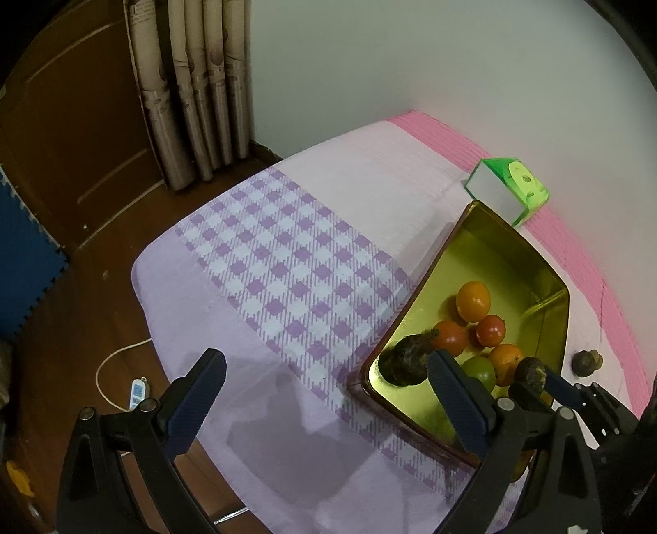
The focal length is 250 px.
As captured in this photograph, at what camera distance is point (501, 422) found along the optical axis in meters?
0.056

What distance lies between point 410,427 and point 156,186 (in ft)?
4.186

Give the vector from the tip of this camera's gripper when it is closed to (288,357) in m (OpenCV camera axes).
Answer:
(-0.030, 0.026, 0.058)

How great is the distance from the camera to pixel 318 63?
51.4cm

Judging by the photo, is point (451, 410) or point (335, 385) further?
point (335, 385)

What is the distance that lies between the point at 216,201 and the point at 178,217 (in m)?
0.801

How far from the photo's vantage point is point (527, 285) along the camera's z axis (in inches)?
9.99

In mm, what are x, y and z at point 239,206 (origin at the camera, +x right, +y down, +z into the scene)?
(-93, -77, 250)

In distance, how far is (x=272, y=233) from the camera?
24.1cm

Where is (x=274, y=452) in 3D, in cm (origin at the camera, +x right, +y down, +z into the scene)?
(-3.9, 12.8, 15.3)

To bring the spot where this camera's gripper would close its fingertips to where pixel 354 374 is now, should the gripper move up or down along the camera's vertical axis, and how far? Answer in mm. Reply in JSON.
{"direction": "down", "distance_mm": 40}

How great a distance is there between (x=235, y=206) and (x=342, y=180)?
12.8 cm

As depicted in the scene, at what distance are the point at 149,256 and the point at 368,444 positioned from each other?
26.4 cm

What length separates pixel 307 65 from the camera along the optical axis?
1.776 ft

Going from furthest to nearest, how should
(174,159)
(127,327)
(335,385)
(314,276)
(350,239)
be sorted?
1. (174,159)
2. (127,327)
3. (350,239)
4. (314,276)
5. (335,385)

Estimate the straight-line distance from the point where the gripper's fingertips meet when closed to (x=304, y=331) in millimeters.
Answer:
72

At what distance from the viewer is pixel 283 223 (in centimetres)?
24.8

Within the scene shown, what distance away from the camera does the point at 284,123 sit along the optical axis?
2.585 ft

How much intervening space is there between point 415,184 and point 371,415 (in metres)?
0.278

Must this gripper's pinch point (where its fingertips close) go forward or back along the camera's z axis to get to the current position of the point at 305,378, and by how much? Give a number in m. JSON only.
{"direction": "forward", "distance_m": 0.052}

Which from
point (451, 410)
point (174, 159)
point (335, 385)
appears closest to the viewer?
point (451, 410)

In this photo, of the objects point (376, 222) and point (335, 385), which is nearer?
point (335, 385)

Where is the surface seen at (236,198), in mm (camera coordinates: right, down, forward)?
(-99, -89, 254)

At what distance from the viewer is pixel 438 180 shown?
0.320 metres

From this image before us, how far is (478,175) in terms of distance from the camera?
292 mm

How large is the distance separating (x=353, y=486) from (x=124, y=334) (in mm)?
867
